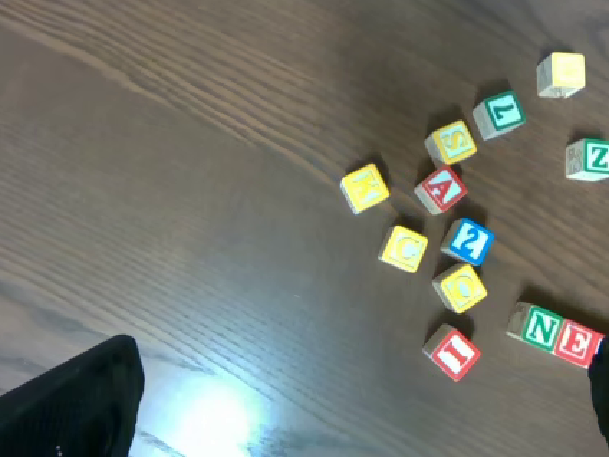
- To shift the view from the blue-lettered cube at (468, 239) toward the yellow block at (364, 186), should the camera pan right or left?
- Left.
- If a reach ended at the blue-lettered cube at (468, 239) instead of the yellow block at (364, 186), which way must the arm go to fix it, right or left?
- Left.
